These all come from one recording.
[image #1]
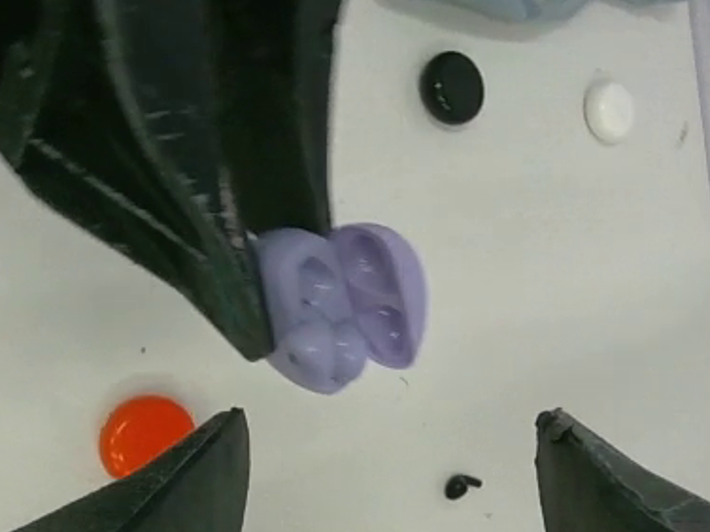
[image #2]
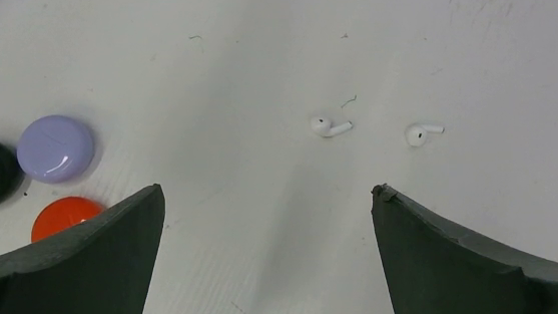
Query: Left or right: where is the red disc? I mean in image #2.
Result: left
